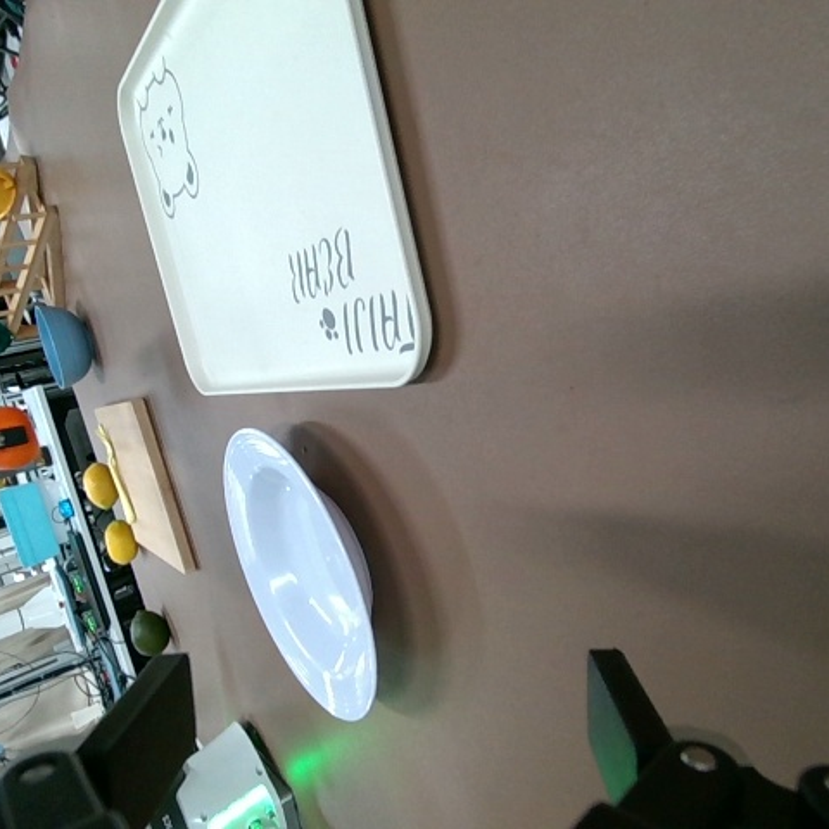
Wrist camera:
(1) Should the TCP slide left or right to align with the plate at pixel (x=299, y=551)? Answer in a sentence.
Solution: For alignment with the plate at pixel (x=299, y=551), the direction of travel is left.
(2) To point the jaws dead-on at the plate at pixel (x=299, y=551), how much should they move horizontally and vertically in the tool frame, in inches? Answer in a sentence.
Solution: The alignment correction needed for the plate at pixel (x=299, y=551) in the gripper frame is 3.7 in to the left and 3.4 in down.
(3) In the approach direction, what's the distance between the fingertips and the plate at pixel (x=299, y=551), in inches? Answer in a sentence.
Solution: Along the tool axis, the plate at pixel (x=299, y=551) sits beyond the tool tip by 13.9 in.
